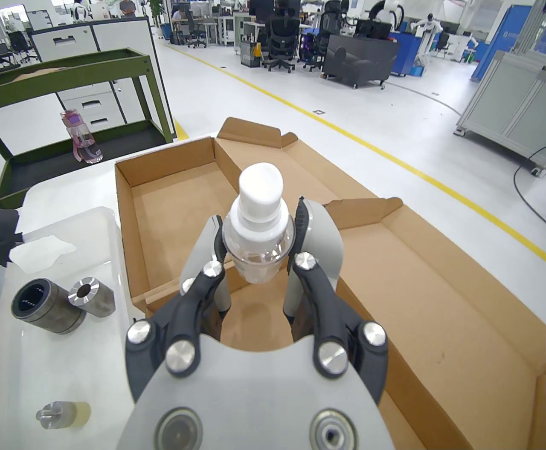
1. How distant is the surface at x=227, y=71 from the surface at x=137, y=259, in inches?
161.4 inches
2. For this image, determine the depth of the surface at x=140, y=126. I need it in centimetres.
104.4 centimetres
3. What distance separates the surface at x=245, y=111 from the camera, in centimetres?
227.8 centimetres
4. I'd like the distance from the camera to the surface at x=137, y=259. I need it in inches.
11.9 inches
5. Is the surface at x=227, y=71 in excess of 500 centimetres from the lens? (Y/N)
N
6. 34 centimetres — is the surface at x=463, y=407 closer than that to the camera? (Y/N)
Y
